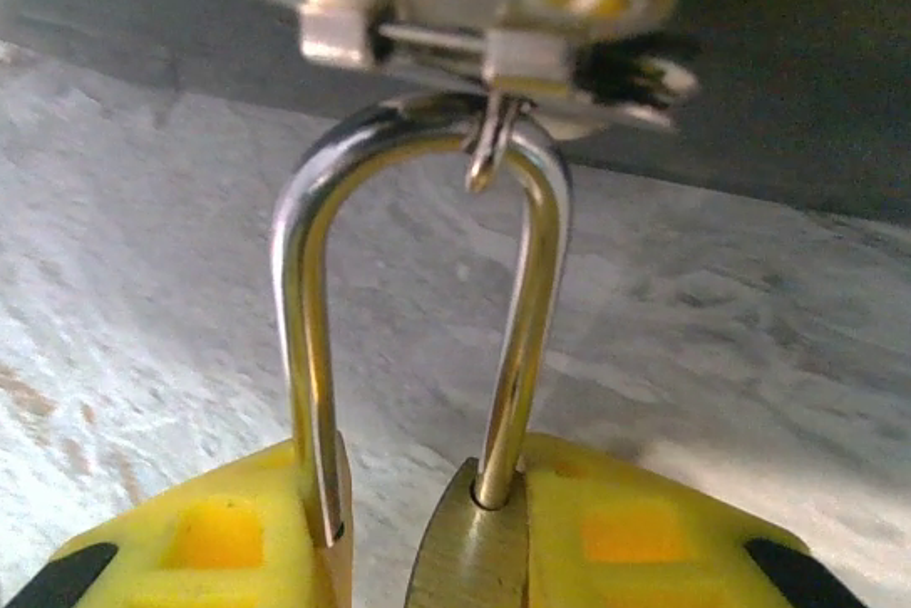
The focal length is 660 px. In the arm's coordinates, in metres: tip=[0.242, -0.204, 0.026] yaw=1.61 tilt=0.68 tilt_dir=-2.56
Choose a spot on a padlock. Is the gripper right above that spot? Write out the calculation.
Padlock: pixel (464, 570)
Going straight down, the gripper lands at: (453, 457)
Gap right in the image ~ 0.008 m
Gap up in the image ~ -0.010 m
Image right, in the arm's axes = (cos(yaw), sin(yaw)) = (cos(1.61), sin(1.61)) = (-0.039, 0.999)
Image up, in the arm's axes = (-sin(yaw), cos(yaw)) = (-0.999, -0.039)
Move = gap right * image right + gap up * image up = 0.008 * (-0.039, 0.999) + (-0.010) * (-0.999, -0.039) = (0.010, 0.008) m
Target = tip + move = (0.242, -0.204) + (0.010, 0.008) = (0.252, -0.196) m
Distance to move = sqrt(0.010**2 + 0.008**2) = 0.013 m
Lined up (within 0.02 m)? 0.013 < 0.02, so yes
